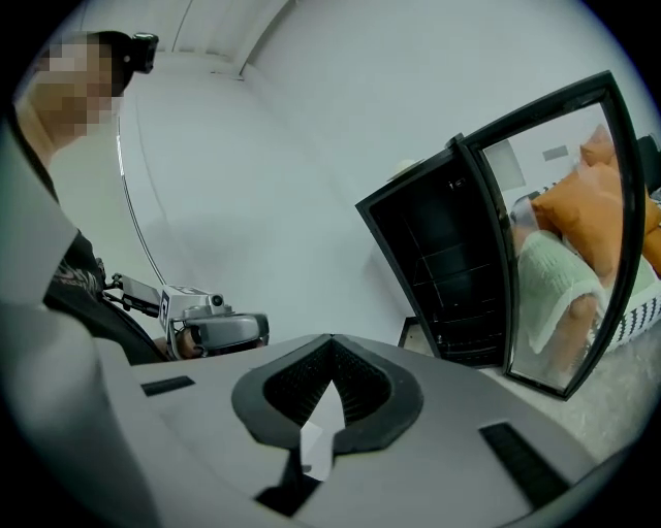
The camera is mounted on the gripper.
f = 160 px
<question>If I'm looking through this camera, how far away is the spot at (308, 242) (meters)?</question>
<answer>approximately 0.753 m</answer>
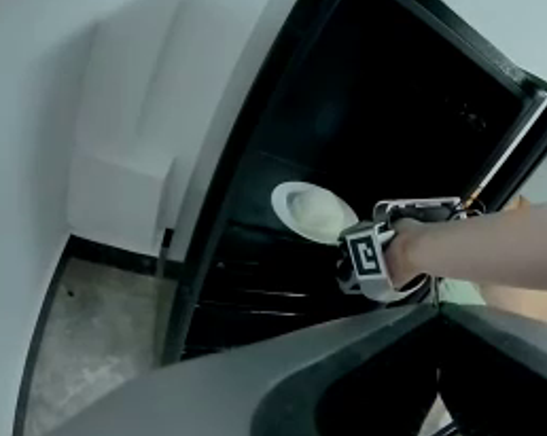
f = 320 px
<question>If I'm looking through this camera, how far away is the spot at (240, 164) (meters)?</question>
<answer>approximately 0.393 m</answer>
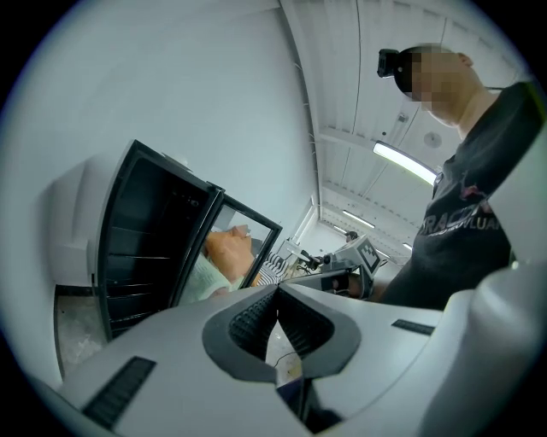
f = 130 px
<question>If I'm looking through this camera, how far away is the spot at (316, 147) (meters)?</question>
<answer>approximately 2.250 m</answer>
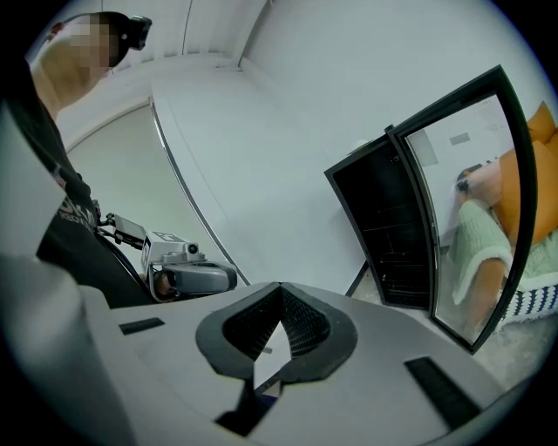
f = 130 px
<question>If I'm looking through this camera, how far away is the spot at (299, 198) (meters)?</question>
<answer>approximately 0.941 m</answer>
